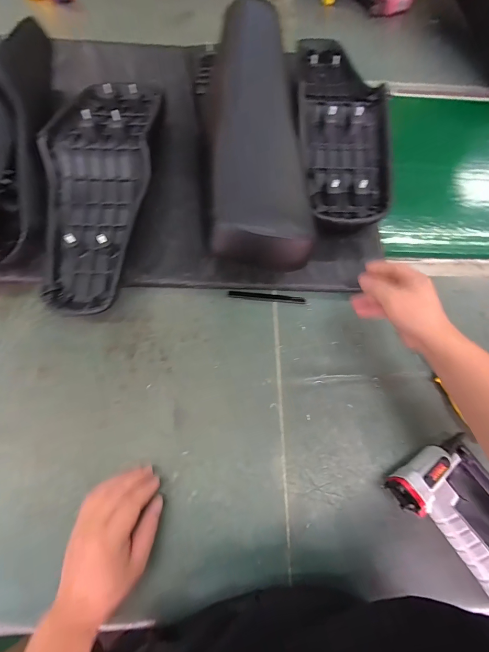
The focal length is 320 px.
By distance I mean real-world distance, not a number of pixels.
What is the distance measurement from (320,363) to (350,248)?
0.23 metres

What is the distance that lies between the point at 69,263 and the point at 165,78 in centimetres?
56.9

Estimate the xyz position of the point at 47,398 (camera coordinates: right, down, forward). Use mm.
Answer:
(-297, 109, 474)

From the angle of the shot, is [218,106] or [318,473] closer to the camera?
[318,473]

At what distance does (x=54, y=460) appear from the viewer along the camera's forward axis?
0.44 meters

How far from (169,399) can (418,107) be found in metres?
1.22

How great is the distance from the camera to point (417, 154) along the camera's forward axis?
111.1 cm

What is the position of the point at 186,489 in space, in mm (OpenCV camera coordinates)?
(-81, 226, 436)

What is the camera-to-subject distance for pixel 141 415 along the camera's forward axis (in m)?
0.47

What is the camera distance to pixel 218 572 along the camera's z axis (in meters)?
0.40

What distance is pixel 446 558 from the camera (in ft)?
1.35

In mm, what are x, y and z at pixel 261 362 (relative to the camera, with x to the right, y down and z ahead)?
(27, 58, 506)

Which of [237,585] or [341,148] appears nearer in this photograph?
[237,585]

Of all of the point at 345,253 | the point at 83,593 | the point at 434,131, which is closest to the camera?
the point at 83,593

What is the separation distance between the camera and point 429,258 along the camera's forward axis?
597 millimetres

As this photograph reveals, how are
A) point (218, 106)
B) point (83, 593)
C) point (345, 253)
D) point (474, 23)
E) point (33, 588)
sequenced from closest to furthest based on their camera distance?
point (83, 593), point (33, 588), point (218, 106), point (345, 253), point (474, 23)

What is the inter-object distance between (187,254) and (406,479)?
0.48 meters

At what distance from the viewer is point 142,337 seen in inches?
20.47

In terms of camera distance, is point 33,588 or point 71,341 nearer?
point 33,588

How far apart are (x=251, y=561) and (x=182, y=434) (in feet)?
0.60

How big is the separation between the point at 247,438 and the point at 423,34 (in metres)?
1.22

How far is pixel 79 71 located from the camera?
29.37 inches

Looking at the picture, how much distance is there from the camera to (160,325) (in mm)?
531
